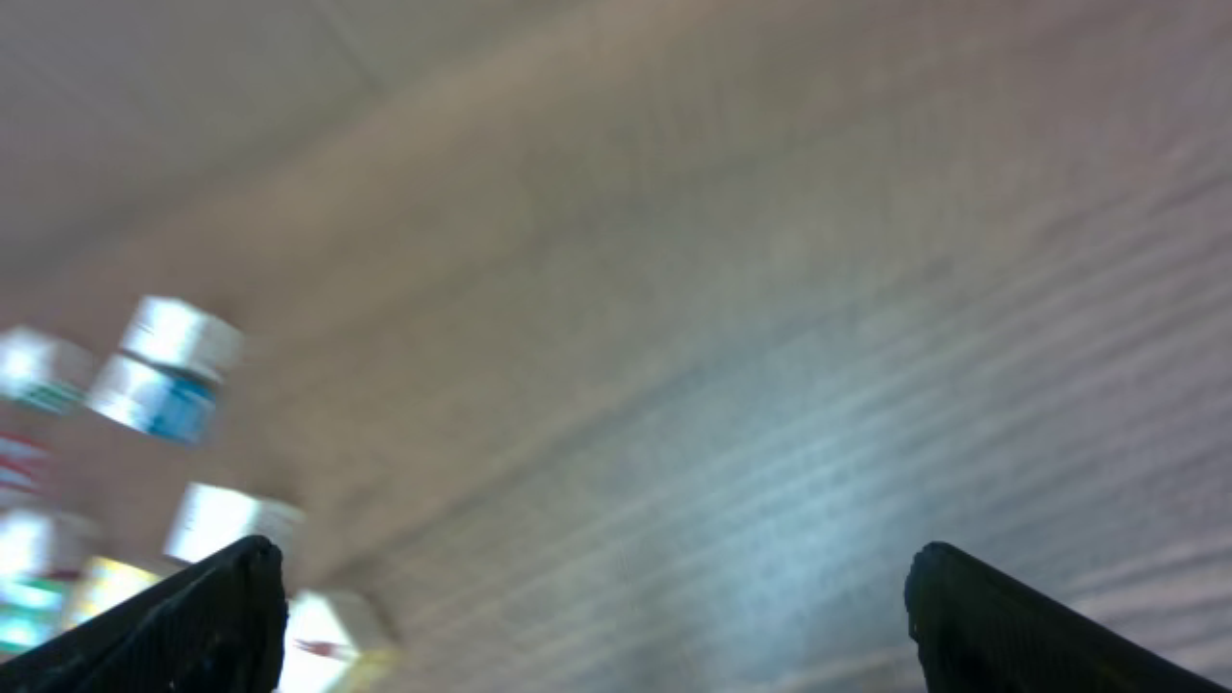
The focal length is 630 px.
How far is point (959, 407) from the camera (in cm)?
22.5
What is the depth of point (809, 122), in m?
0.29
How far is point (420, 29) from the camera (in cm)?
37.5
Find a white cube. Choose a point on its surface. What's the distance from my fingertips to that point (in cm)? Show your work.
Where the fingertips would meet: pixel (609, 573), depth: about 9.5 cm
White cube: pixel (178, 337), depth: about 32.8 cm
Ahead = object depth - fingertip depth = 32.8 - 9.5 = 23.3 cm
Right of the fingertips: about -22.9 cm
Down from the fingertips: about -3.8 cm
Distance = sqrt(ahead^2 + right^2 + down^2) = sqrt(23.3^2 + (-22.9)^2 + (-3.8)^2) = 32.9 cm
